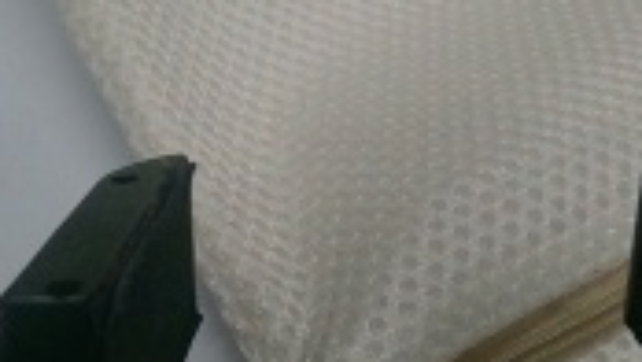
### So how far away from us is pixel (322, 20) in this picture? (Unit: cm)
about 18.4 cm

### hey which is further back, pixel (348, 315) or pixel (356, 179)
pixel (356, 179)

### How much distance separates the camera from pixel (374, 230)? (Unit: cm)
about 14.7 cm

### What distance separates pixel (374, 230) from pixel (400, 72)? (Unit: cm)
about 4.6 cm

